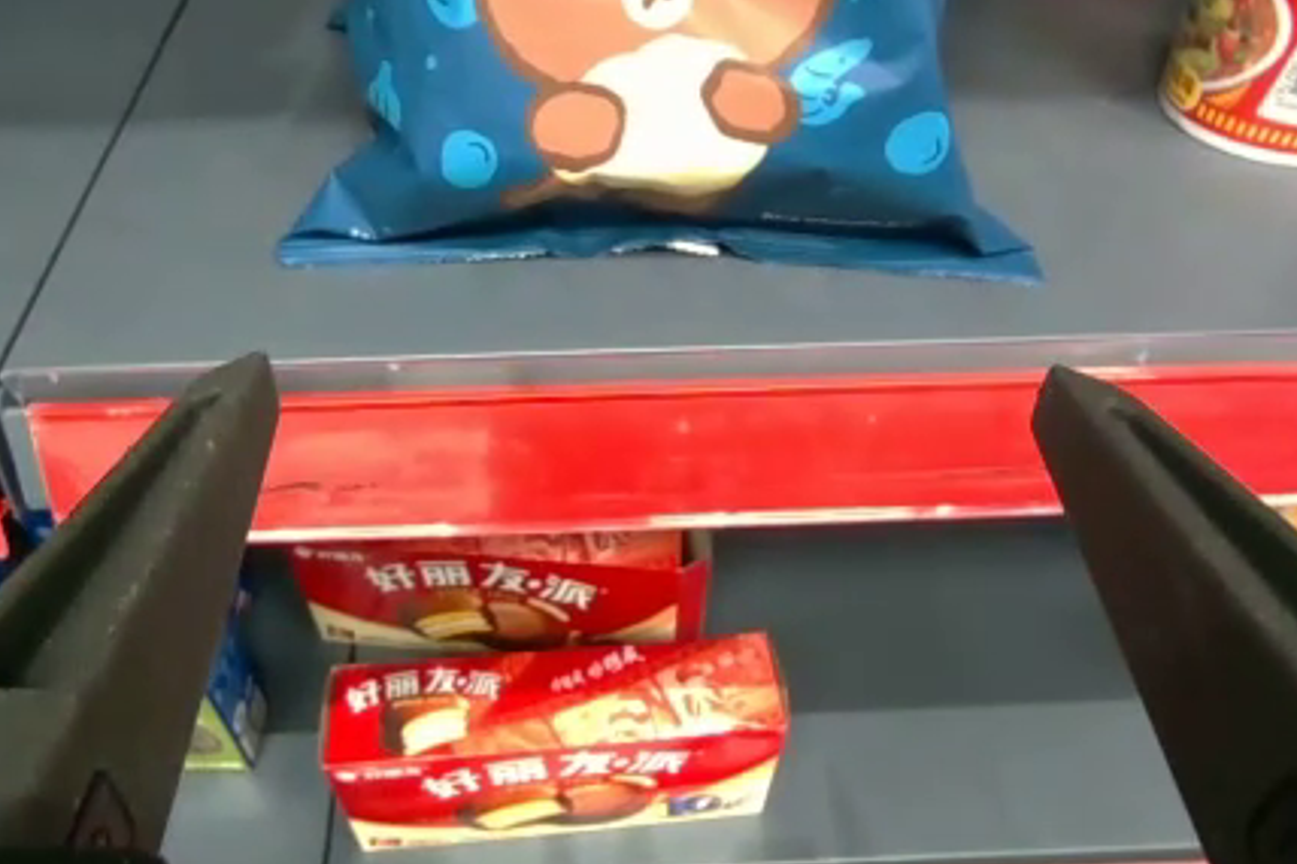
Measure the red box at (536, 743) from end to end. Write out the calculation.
Real size ≈ 23.2 cm
Opposite edges: (325, 760), (787, 724)
Size in the image = √((787 - 325)² + (760 - 724)²) = 463 px
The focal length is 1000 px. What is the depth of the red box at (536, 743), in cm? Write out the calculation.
Distance from the camera = focal length · real size / size in the image = 1000 · 23.2 / 463 = 50.1 cm
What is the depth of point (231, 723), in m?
0.566
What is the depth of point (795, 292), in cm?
28.0
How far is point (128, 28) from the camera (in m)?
0.378
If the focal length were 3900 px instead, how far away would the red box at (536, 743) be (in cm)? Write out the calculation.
Distance from the camera = focal length · real size / size in the image = 3900 · 23.2 / 463 = 195.4 cm
